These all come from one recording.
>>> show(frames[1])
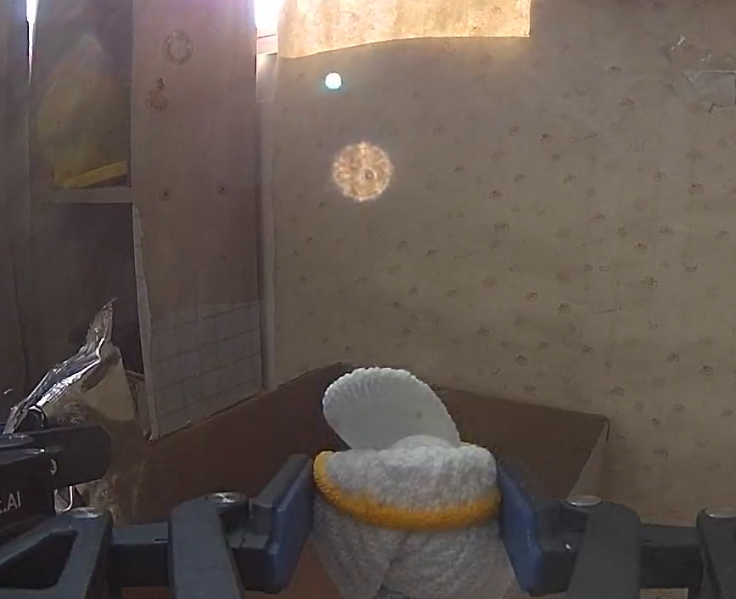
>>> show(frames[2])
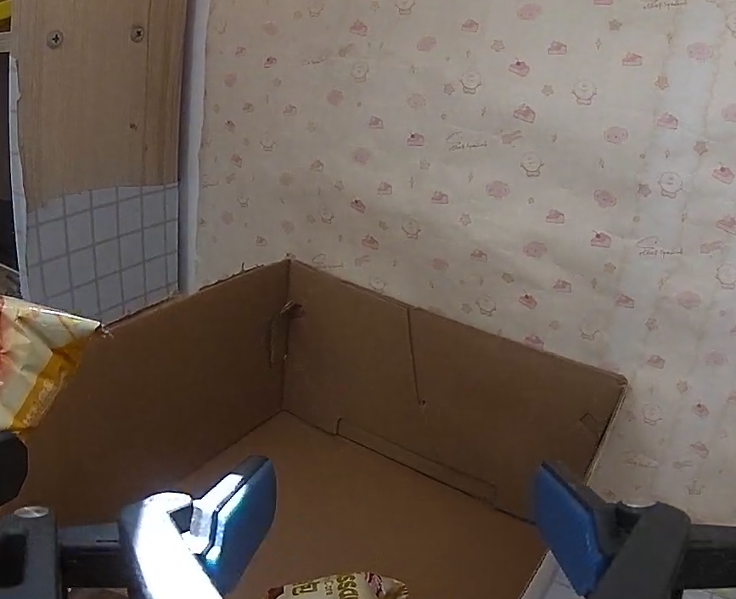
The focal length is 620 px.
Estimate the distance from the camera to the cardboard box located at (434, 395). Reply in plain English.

37.2 cm.

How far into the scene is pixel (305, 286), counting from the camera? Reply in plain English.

40.6 cm, roughly.

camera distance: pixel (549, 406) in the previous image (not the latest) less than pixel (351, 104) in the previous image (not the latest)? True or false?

true

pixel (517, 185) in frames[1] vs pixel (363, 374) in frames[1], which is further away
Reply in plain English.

Pixel (517, 185) in frames[1], by depth.

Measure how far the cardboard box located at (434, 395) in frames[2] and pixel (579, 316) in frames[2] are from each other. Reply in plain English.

Looks like 10.1 cm.

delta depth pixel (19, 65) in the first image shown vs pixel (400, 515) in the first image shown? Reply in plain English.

Roughly 42.5 cm farther from the camera.

